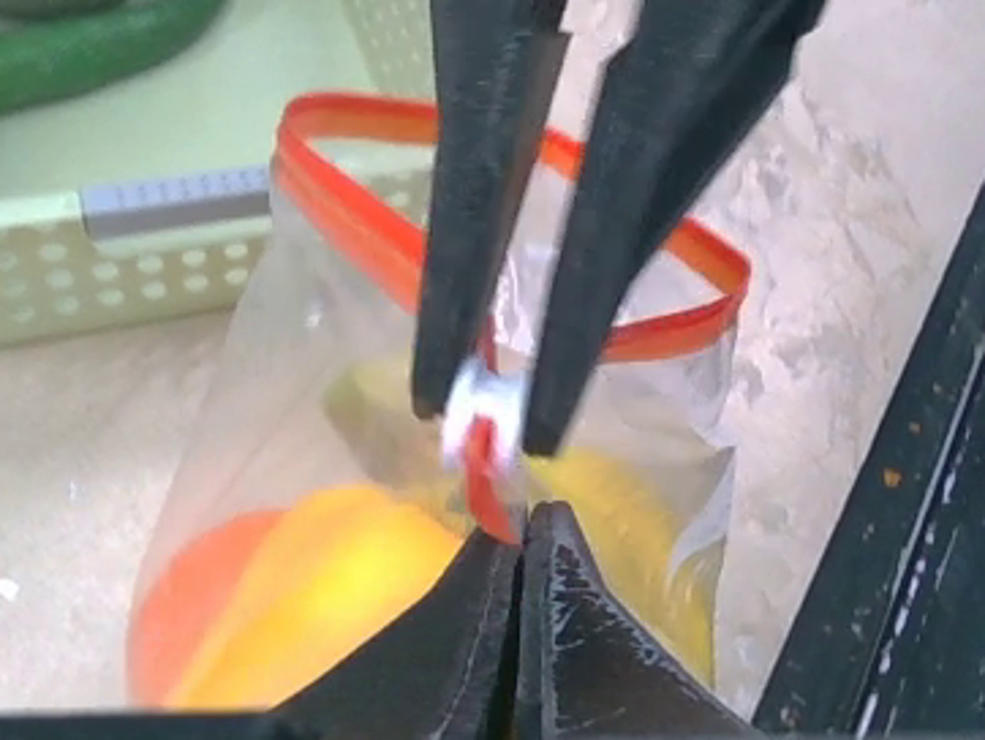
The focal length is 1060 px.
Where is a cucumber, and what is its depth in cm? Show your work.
Location: (44, 63)
Opposite edges: (69, 17), (90, 90)
Size in the image = √((90 - 69)² + (90 - 17)²) = 76 px
True size ≈ 3.0 cm
Depth = focal length · true size / size in the image = 1060 · 3.0 / 76 = 41.8 cm
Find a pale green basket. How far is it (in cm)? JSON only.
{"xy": [112, 208], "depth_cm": 32.0}
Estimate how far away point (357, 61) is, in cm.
49.9
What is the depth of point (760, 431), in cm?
44.0
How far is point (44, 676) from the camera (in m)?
0.32
